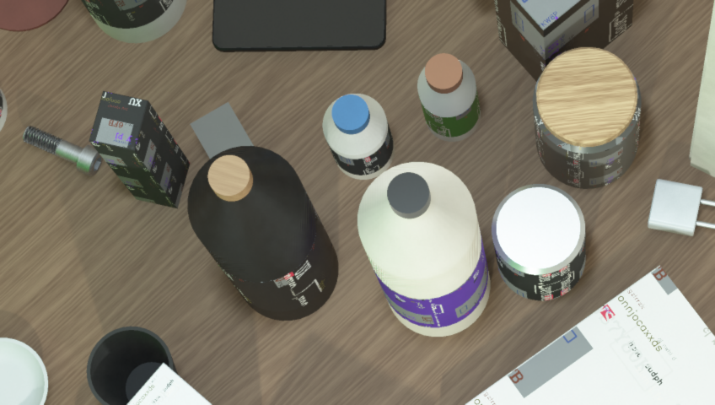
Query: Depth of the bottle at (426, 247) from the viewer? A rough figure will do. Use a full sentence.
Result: The distance from the camera to the bottle at (426, 247) is 1.6 meters.
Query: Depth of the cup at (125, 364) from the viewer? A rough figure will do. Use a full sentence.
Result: The distance from the camera to the cup at (125, 364) is 1.8 meters.
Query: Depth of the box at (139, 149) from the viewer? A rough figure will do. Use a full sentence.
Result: The distance from the camera to the box at (139, 149) is 1.7 meters.
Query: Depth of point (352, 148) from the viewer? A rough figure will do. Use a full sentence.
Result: The distance from the camera to point (352, 148) is 1.8 meters.
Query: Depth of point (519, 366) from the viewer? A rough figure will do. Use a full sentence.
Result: The distance from the camera to point (519, 366) is 1.8 meters.
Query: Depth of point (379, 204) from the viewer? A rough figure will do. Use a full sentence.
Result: The distance from the camera to point (379, 204) is 1.6 meters.
